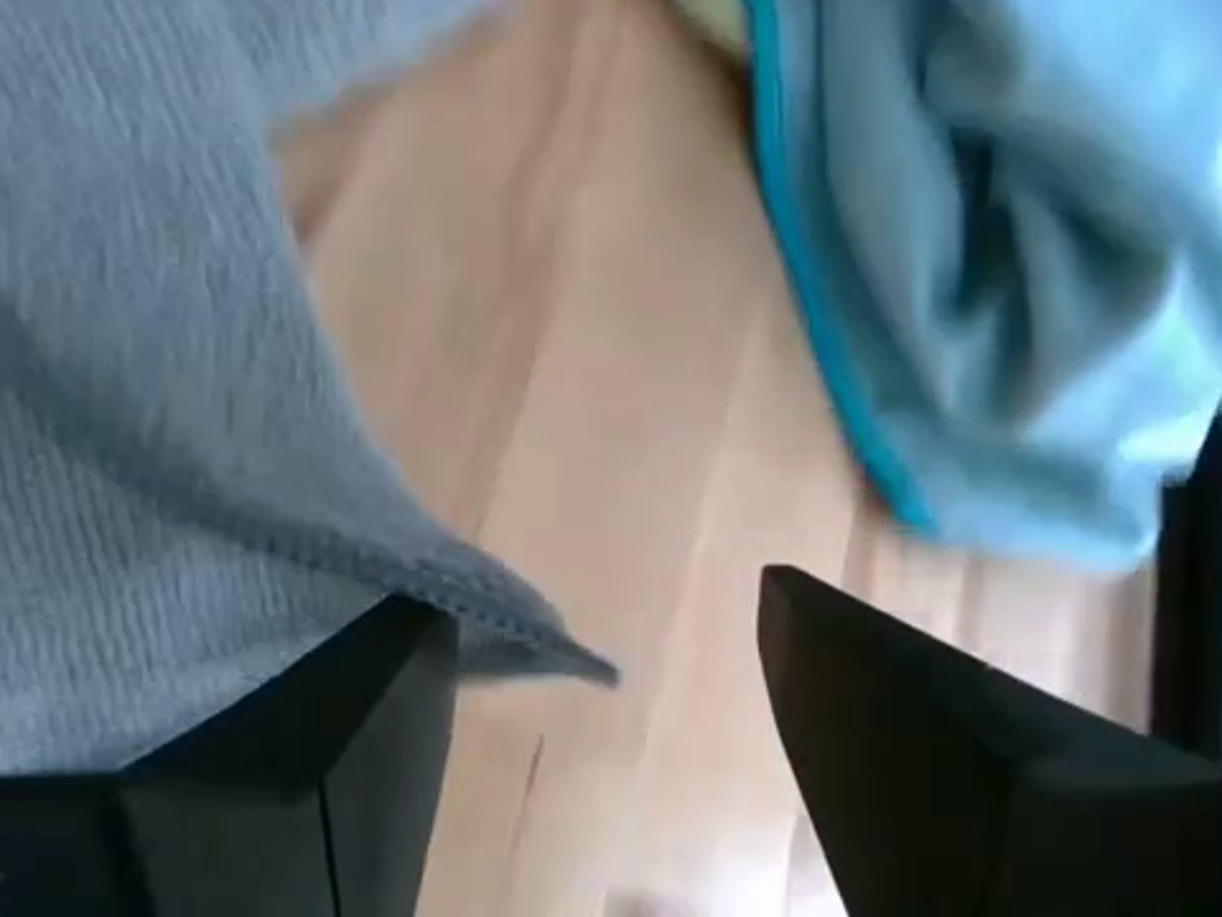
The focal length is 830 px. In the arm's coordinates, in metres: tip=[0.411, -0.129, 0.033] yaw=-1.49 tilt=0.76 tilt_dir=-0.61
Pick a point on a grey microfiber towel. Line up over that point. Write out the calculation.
Grey microfiber towel: at (62, 508)
Going straight down, the gripper lands at: (499, 609)
Gap right in the image ~ -0.064 m
Gap up in the image ~ 0.013 m
Image right, in the arm's axes = (cos(yaw), sin(yaw)) = (cos(-1.49), sin(-1.49)) = (0.081, -0.997)
Image up, in the arm's axes = (-sin(yaw), cos(yaw)) = (0.997, 0.081)
Move = gap right * image right + gap up * image up = -0.064 * (0.081, -0.997) + 0.013 * (0.997, 0.081) = (0.008, 0.065) m
Target = tip + move = (0.411, -0.129) + (0.008, 0.065) = (0.419, -0.064) m
Length of the move = sqrt(0.008**2 + 0.065**2) = 0.065 m
Lined up before the move (within 0.02 m)? 0.065 >= 0.02, so no
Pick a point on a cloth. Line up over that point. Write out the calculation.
Cloth: at (1009, 138)
Going straight down, the gripper lands at: (499, 609)
Gap right in the image ~ 0.127 m
Gap up in the image ~ 0.114 m
Image right, in the arm's axes = (cos(yaw), sin(yaw)) = (cos(-1.49), sin(-1.49)) = (0.081, -0.997)
Image up, in the arm's axes = (-sin(yaw), cos(yaw)) = (0.997, 0.081)
Move = gap right * image right + gap up * image up = 0.127 * (0.081, -0.997) + 0.114 * (0.997, 0.081) = (0.124, -0.117) m
Target = tip + move = (0.411, -0.129) + (0.124, -0.117) = (0.535, -0.246) m
Length of the move = sqrt(0.124**2 + (-0.117)**2) = 0.170 m
Lined up before the move (within 0.02 m)? 0.170 >= 0.02, so no
